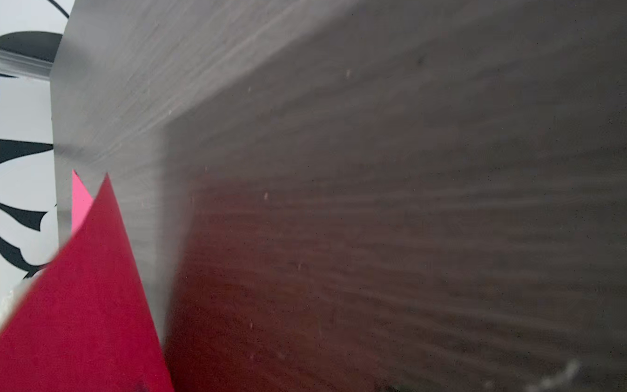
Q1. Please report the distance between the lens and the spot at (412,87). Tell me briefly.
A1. Approximately 9.6 cm.

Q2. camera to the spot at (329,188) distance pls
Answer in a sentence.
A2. Its depth is about 11.4 cm.

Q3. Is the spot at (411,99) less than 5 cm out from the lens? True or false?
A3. false

